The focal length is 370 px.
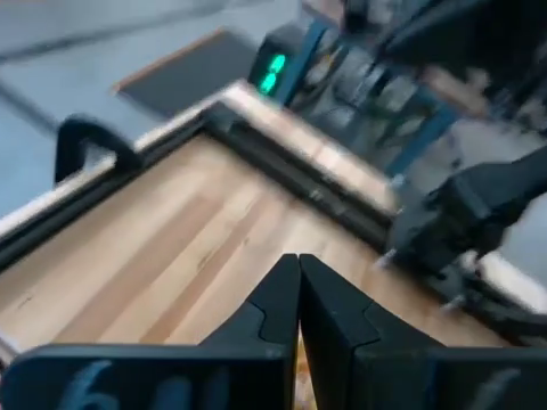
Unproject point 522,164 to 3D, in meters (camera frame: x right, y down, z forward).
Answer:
(0.288, -0.047, 0.428)

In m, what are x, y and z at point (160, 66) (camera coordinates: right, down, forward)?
(-0.692, -0.844, 2.239)

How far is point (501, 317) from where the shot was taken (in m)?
0.497

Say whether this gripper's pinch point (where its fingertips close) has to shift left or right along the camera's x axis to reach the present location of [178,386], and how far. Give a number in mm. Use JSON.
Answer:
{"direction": "left", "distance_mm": 18}

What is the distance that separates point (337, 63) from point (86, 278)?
2646mm

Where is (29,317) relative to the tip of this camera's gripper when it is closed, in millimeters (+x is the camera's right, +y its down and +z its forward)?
(-200, 68, 173)

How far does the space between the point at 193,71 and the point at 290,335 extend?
98.89 inches

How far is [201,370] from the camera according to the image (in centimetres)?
3.5

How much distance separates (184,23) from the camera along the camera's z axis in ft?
9.132

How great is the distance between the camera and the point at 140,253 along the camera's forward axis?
1.189 feet

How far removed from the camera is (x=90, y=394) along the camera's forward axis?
36mm

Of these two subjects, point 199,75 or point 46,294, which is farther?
point 199,75

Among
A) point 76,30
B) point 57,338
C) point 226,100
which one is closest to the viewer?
point 57,338

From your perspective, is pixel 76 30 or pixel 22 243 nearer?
pixel 22 243

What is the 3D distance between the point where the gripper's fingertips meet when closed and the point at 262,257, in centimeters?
32.0

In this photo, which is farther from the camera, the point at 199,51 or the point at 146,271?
the point at 199,51

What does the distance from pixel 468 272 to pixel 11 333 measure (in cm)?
53.2

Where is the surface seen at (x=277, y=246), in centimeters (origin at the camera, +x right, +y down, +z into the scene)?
(0.5, 5.0, 44.8)

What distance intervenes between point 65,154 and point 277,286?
418 millimetres

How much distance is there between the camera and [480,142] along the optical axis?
3.689m

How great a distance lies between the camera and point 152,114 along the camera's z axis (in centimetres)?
191.3

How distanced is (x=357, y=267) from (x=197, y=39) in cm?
264.8

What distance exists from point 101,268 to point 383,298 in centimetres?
32.7

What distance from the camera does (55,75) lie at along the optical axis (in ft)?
5.904

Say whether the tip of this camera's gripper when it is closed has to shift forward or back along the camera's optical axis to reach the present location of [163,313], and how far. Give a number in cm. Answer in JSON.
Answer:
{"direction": "forward", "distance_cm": 22.4}

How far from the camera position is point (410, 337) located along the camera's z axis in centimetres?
6.1

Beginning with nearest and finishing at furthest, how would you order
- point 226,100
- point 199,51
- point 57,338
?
point 57,338, point 226,100, point 199,51
